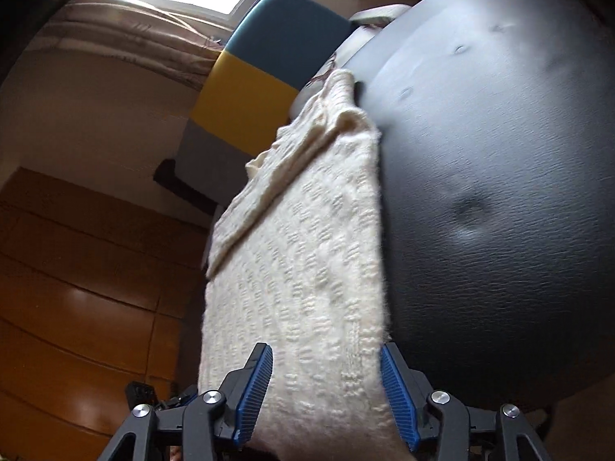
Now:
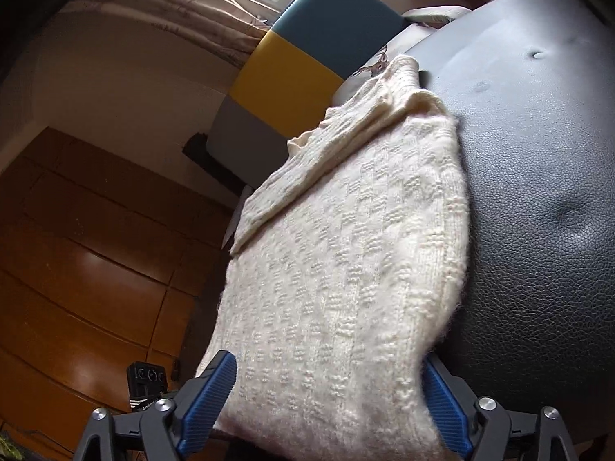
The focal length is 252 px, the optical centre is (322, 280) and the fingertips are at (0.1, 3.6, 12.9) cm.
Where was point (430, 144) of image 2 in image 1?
[351, 163]
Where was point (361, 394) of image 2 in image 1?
[311, 387]
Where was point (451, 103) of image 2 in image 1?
[377, 115]
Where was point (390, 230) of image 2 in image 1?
[322, 248]
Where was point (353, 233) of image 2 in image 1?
[296, 252]
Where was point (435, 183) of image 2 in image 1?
[352, 201]
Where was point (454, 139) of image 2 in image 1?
[373, 154]
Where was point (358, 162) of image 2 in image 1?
[301, 183]
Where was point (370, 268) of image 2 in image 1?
[307, 282]
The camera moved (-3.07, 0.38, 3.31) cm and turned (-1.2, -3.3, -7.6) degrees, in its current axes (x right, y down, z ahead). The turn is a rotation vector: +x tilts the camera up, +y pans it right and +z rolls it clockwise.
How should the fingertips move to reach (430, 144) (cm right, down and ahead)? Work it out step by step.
In image 1: (351, 163)
Lens distortion: too large to triangulate
Estimated depth ≈ 14.9 cm
Right of the camera ≈ 7.8 cm
Down from the camera ≈ -9.8 cm
Offset = (right, down, depth) - fingertips = (7.8, -9.8, 14.9) - (0.1, 3.6, 12.9) = (7.7, -13.4, 2.0) cm
Between the fingers? no
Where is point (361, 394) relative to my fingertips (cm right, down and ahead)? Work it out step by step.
In image 1: (311, 387)
Lens distortion: too large to triangulate
Estimated depth ≈ 11.2 cm
Right of the camera ≈ 1.9 cm
Down from the camera ≈ 5.5 cm
Offset = (right, down, depth) - fingertips = (1.9, 5.5, 11.2) - (0.1, 3.6, 12.9) = (1.8, 1.9, -1.7) cm
Between the fingers? maybe
